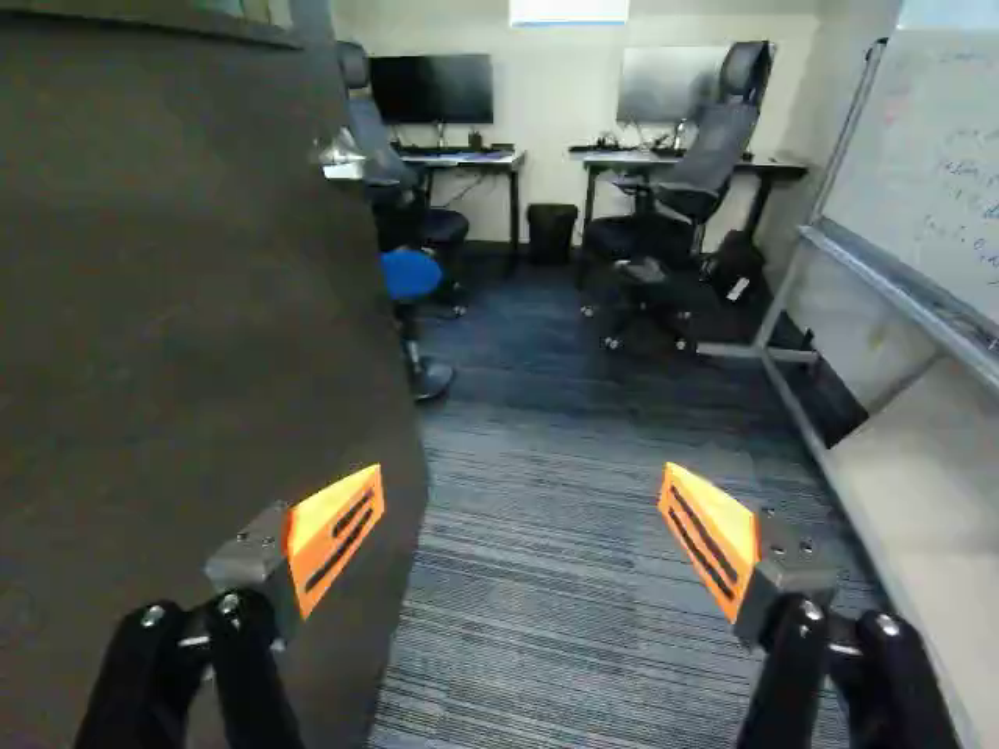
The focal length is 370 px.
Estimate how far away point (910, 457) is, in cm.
106.0
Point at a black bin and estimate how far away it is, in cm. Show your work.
Location: (550, 219)
Opposite edges: (553, 205), (553, 262)
Apparent span = 262 - 205 = 57 px
Physical span ≈ 40.4 cm
Depth = focal length · physical span / apparent span = 370 · 40.4 / 57 = 262.2 cm
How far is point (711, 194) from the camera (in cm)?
146.3
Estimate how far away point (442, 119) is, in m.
2.533
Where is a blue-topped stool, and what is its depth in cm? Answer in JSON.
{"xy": [414, 276], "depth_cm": 138.1}
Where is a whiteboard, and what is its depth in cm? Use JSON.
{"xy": [913, 191], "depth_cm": 97.9}
